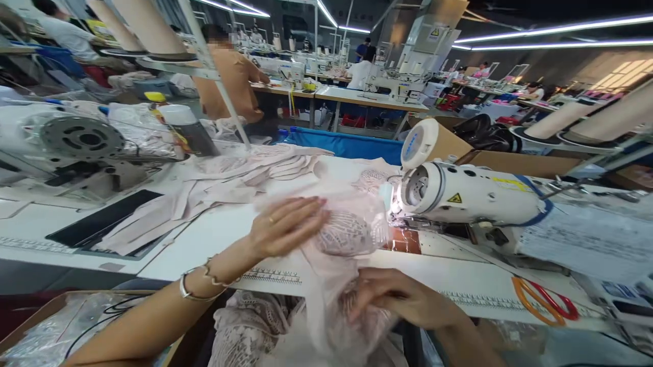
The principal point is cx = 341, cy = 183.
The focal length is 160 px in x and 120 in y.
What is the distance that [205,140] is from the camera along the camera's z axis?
18.48 inches

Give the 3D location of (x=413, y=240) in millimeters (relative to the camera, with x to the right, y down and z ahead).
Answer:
(176, 186, 394)

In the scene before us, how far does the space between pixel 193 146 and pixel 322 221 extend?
0.526 meters

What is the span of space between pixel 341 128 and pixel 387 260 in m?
2.181

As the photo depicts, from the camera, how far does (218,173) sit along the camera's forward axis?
0.405 metres

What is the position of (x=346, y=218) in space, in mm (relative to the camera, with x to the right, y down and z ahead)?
(6, 64, 221)

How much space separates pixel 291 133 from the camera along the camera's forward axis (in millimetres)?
789

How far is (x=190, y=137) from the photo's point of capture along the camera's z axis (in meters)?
0.438

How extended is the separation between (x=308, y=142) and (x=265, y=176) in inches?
17.43

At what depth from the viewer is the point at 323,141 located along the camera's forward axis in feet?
2.746

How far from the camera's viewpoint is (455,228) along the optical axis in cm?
43.2

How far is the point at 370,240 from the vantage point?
22.9 cm

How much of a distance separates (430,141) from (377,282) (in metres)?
0.262

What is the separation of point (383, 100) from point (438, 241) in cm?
163.4

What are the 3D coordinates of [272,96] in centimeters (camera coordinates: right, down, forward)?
(-64.9, -109.2, 150.7)

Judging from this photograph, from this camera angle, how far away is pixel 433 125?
239 millimetres

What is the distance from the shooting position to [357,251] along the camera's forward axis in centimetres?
21.4

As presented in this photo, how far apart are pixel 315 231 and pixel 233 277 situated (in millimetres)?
158
